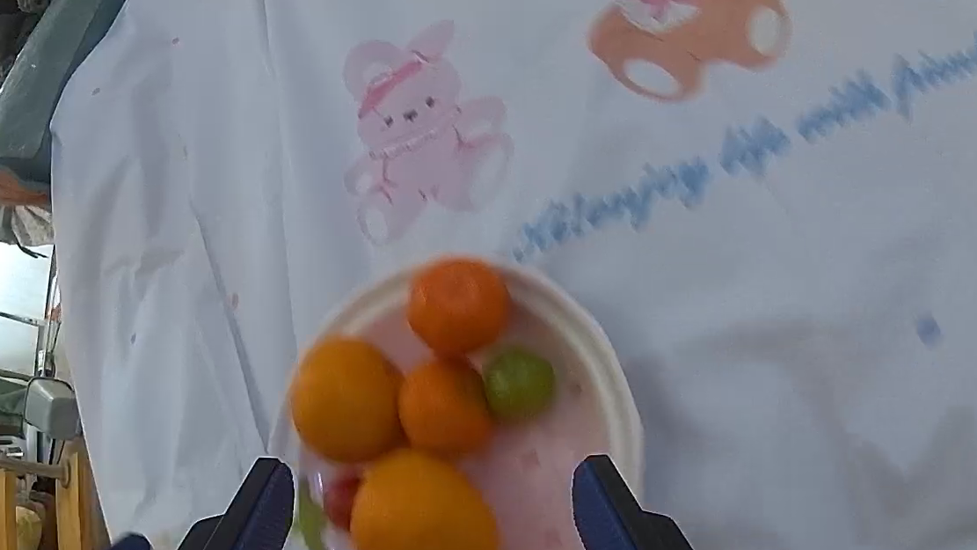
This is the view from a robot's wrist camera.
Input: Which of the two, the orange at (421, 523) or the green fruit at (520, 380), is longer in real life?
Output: the orange
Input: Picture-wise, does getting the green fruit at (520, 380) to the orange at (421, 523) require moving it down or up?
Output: down
